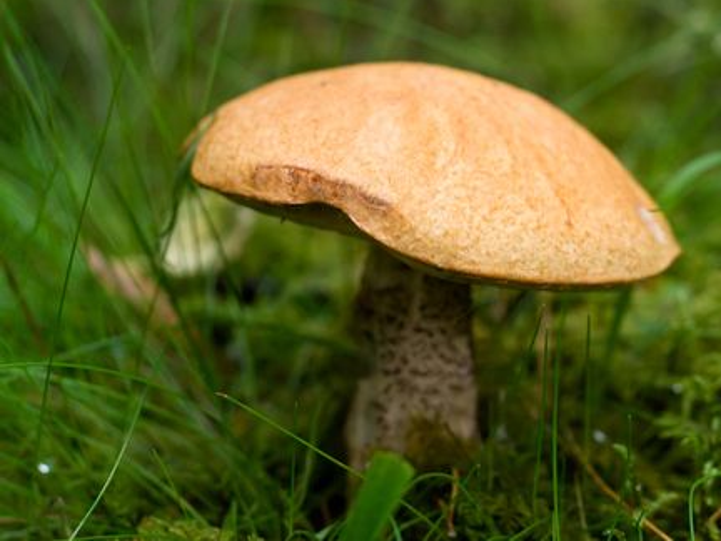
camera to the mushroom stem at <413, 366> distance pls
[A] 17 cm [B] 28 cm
B
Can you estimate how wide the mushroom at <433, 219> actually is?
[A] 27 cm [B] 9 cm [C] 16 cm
B
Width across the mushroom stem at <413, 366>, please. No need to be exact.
3 cm.
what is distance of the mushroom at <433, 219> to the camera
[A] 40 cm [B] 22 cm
B
